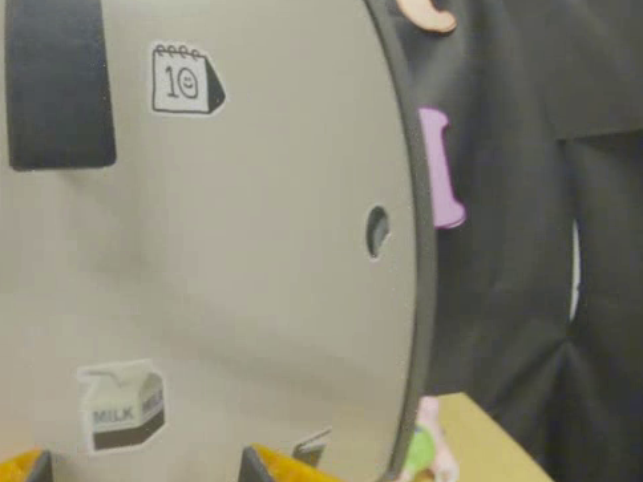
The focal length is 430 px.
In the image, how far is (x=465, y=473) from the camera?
55.7 centimetres

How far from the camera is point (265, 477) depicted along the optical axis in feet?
0.38

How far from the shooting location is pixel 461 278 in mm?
1024

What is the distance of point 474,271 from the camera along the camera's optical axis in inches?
40.37

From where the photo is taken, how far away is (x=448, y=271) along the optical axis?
1.02 meters

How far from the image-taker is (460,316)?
3.414 feet

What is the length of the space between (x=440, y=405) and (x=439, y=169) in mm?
577

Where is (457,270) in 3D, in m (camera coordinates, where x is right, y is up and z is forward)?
(0.347, -0.068, 1.019)

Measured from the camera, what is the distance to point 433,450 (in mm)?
559

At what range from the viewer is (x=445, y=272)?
1.02 metres

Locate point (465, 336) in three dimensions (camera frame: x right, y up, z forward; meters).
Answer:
(0.400, -0.256, 1.051)

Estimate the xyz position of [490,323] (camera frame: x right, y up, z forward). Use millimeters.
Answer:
(473, -216, 1051)

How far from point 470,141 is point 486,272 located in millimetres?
354

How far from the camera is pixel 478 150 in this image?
98.5 centimetres
